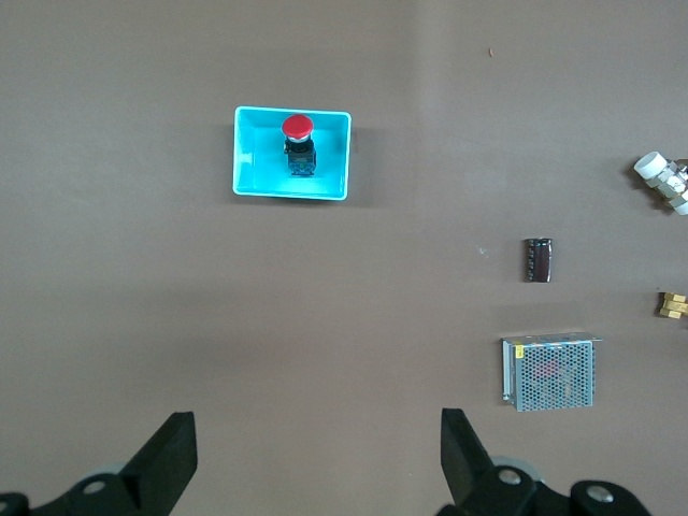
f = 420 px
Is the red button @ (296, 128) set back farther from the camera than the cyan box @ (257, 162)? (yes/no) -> no
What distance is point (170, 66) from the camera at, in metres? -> 0.571 m
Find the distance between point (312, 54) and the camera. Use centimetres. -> 57.0 cm
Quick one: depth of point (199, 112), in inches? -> 22.7 in
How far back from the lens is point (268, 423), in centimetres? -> 62.9 cm
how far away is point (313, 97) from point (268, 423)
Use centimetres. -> 48.1 cm
